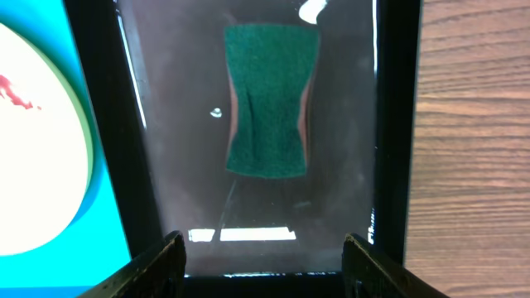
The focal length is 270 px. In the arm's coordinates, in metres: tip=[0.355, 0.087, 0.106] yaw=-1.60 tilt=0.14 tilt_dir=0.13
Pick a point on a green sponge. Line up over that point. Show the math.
Green sponge: at (271, 50)
Going straight down, the gripper lands at: (266, 164)
Offset right in the image ≈ 0.003 m
Offset up in the image ≈ 0.070 m
Image right, in the arm's axes = (cos(yaw), sin(yaw)) = (cos(-1.60), sin(-1.60)) = (-0.029, -1.000)
Image up, in the arm's axes = (-sin(yaw), cos(yaw)) = (1.000, -0.029)
Move = offset right × image right + offset up × image up = 0.003 × (-0.029, -1.000) + 0.070 × (1.000, -0.029) = (0.070, -0.005) m
New position = tip + move = (0.355, 0.087) + (0.070, -0.005) = (0.425, 0.082) m
Distance to move = √(0.070² + (-0.005)²) = 0.070 m
Lined up before moving (within 0.02 m)? 0.070 ≥ 0.02, so no
